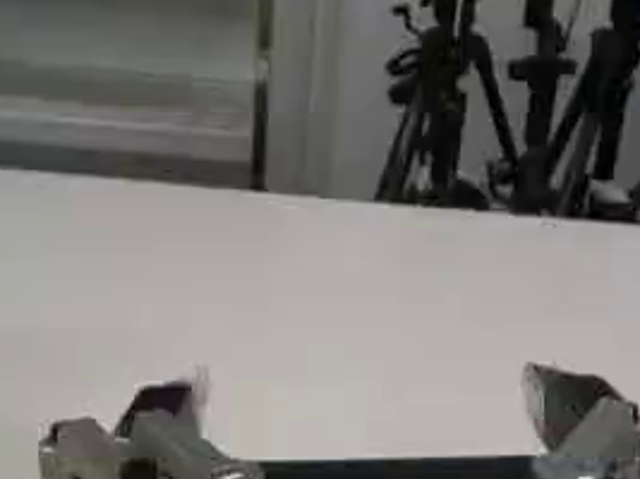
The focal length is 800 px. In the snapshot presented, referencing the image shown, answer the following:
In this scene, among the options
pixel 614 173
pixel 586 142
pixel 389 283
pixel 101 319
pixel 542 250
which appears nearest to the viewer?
pixel 101 319

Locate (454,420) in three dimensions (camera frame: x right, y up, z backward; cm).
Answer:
(6.2, -8.2, -36.2)

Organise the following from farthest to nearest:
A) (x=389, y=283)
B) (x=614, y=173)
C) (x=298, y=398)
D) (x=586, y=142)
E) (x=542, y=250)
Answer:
(x=614, y=173), (x=586, y=142), (x=542, y=250), (x=389, y=283), (x=298, y=398)

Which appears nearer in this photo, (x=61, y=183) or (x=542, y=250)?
(x=542, y=250)

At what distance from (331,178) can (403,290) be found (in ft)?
3.74

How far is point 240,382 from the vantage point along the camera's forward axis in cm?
38.4

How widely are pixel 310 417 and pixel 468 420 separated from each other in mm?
73

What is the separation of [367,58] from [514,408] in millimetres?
1266

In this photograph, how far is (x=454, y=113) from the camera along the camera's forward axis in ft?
3.53

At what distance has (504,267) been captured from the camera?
545 millimetres

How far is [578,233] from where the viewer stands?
0.62m

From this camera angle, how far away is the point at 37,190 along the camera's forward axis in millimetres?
633

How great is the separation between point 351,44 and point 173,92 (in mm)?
400

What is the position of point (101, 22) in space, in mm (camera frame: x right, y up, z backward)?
(-394, 393, -1447)

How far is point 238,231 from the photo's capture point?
58.0 cm

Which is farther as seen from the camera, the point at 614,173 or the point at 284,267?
the point at 614,173

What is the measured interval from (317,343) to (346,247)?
0.15m

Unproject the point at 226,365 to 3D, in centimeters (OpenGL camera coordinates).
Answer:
(-4.6, -6.2, -39.9)

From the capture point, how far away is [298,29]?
1.17m

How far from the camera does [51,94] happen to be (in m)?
1.29

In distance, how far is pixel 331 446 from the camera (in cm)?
33.9

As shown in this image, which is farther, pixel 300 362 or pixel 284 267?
pixel 284 267

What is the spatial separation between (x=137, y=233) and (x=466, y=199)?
0.69 meters
